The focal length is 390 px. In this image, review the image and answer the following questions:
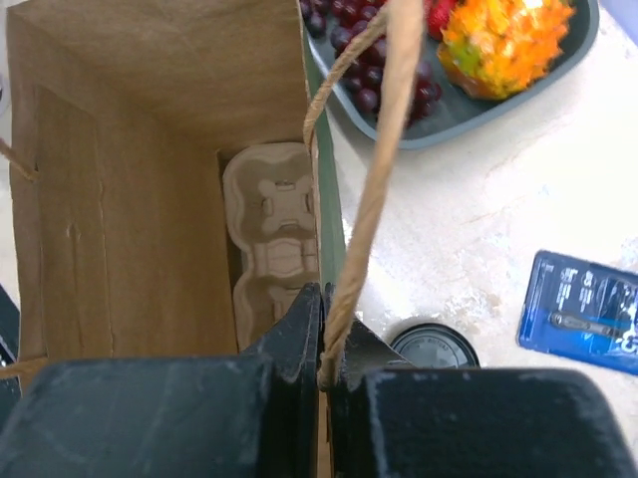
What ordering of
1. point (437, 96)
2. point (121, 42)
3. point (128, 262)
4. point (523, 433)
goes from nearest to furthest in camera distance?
point (523, 433) < point (121, 42) < point (128, 262) < point (437, 96)

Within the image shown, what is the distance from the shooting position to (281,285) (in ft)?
1.154

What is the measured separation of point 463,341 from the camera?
1.240ft

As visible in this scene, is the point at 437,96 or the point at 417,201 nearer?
the point at 437,96

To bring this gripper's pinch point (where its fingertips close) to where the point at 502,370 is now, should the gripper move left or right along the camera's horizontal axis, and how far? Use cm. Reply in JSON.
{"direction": "right", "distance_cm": 1.7}

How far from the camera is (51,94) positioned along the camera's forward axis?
0.556 ft

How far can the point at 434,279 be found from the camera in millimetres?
409

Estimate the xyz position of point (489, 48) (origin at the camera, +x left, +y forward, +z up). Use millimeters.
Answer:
(-136, 324, 165)

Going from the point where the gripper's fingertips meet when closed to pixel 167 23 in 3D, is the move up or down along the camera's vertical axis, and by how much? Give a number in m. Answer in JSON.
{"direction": "up", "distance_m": 0.117}

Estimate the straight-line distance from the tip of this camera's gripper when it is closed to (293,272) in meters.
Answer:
0.208

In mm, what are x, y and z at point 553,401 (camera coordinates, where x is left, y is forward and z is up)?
(-18, 31, -13)

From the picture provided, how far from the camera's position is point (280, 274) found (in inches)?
13.80

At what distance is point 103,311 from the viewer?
0.187 meters

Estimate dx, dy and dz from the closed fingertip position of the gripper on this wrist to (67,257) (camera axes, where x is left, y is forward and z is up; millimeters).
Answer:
(113, 22, 12)

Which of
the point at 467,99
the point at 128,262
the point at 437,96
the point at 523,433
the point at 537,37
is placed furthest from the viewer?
the point at 467,99

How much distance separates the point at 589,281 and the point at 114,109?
0.448m

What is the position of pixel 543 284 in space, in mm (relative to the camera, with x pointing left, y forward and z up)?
(-226, 405, -41)

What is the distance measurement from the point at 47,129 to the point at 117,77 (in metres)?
0.054

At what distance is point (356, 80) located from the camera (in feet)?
1.239

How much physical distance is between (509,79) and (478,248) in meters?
0.165

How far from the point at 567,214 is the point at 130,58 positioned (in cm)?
41.9

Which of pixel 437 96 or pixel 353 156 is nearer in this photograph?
pixel 437 96

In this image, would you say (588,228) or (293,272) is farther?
(588,228)

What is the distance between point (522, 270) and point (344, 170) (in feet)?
0.704

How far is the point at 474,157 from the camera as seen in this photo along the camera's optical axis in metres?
0.415

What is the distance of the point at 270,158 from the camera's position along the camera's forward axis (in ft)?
1.121

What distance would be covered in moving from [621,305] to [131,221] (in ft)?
1.489
